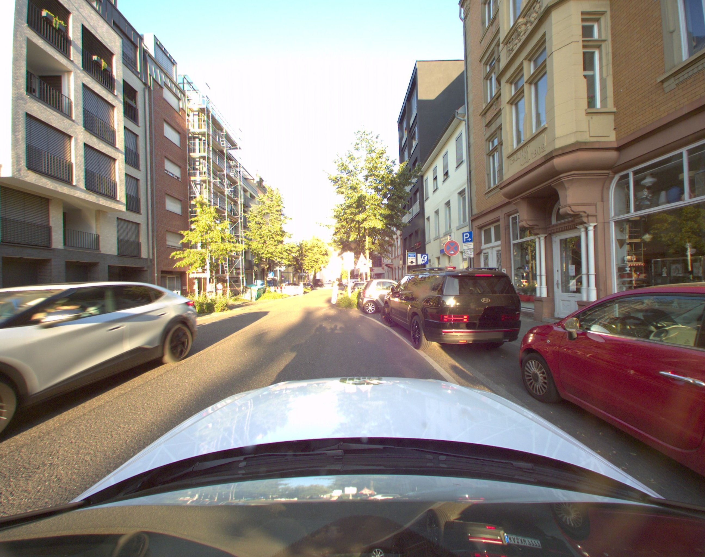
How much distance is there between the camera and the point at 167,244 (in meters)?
20.1

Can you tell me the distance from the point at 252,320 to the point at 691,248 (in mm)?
12366

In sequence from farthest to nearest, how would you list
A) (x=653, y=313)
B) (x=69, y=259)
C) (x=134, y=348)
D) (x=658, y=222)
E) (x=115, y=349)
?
1. (x=69, y=259)
2. (x=658, y=222)
3. (x=134, y=348)
4. (x=115, y=349)
5. (x=653, y=313)

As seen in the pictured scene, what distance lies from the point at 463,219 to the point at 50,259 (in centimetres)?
2075

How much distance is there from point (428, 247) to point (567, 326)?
62.8 ft

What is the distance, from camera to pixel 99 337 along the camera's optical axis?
142 inches

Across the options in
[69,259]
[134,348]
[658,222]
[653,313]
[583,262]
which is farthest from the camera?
[69,259]

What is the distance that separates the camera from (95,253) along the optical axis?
14.2 meters

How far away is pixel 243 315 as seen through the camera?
12.1m

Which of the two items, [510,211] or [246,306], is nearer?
[510,211]

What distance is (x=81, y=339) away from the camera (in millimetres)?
3389

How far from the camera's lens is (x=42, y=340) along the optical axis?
296 centimetres

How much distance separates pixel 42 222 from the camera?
11851 mm

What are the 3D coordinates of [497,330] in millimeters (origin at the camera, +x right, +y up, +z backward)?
(2558, -967, -4802)

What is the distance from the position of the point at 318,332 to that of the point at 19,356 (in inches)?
213

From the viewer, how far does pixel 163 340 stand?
4.71m

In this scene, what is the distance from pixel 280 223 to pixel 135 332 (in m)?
21.0

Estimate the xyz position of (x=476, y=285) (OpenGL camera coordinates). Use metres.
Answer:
(2.66, -0.19, -5.92)

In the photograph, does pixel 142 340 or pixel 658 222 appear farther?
pixel 658 222

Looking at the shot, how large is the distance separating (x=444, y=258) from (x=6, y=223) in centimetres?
2125

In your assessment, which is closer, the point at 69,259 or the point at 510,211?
the point at 510,211

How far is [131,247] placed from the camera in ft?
54.6

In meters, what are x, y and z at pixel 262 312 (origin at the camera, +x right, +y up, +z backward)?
(-4.81, -1.77, -13.34)
